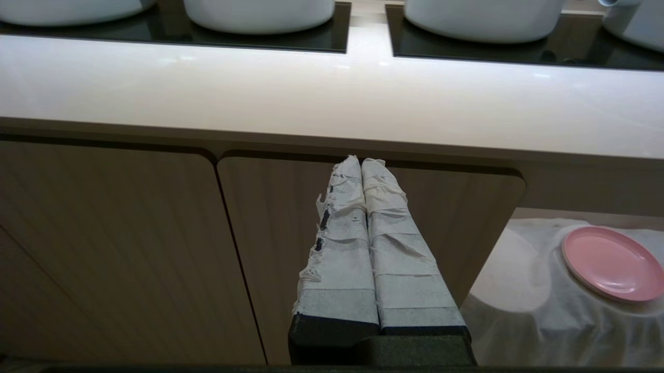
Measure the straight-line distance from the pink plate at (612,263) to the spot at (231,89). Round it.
A straight line from the pink plate at (612,263) to the spot at (231,89) would be 92 centimeters long.

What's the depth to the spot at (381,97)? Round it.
The spot at (381,97) appears at a camera distance of 50 centimeters.

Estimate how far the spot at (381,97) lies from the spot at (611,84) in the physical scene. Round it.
A string stretched from the spot at (611,84) to the spot at (381,97) would measure 40 centimeters.

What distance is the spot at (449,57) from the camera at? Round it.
The spot at (449,57) sits 62 centimeters from the camera.

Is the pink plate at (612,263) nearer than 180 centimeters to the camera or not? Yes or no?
Yes.

